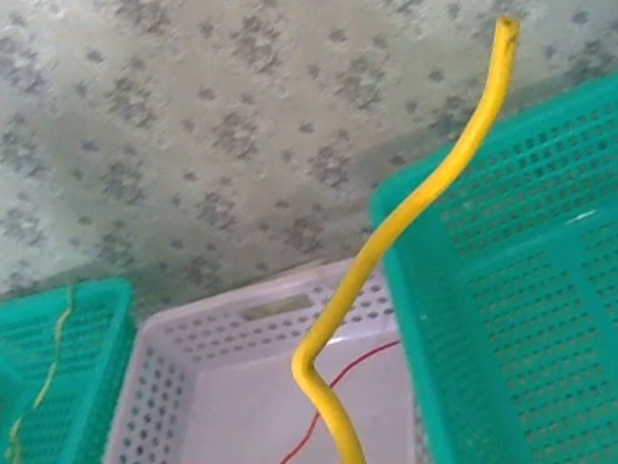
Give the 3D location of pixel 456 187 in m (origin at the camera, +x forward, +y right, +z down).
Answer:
(0.550, 0.120, -0.036)

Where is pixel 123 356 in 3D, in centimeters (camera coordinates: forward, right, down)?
(58.8, -15.8, 10.7)

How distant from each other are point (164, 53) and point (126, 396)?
0.276 meters

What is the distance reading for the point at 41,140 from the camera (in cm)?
59.7

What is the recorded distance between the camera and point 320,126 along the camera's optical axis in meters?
0.587

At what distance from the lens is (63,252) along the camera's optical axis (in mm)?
687

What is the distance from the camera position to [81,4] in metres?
0.517

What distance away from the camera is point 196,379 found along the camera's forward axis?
2.114ft

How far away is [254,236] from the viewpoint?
67.2 centimetres

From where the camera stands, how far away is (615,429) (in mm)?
435

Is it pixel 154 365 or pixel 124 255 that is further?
pixel 124 255

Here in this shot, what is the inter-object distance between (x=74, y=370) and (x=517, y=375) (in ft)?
1.493

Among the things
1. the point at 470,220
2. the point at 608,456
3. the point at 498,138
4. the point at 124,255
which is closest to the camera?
the point at 608,456

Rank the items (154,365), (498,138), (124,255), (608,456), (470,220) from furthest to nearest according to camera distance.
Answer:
(124,255) > (154,365) > (470,220) > (498,138) > (608,456)

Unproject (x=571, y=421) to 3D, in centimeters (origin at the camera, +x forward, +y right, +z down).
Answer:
(45.2, 18.3, 13.1)

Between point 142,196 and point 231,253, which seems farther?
point 231,253

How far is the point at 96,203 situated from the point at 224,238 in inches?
4.73

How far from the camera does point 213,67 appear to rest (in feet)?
1.804

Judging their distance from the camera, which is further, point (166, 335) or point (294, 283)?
point (166, 335)

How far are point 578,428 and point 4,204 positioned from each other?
527 millimetres

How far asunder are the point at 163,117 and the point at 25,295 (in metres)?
0.280

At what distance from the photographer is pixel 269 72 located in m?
0.553

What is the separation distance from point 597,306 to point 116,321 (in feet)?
1.308
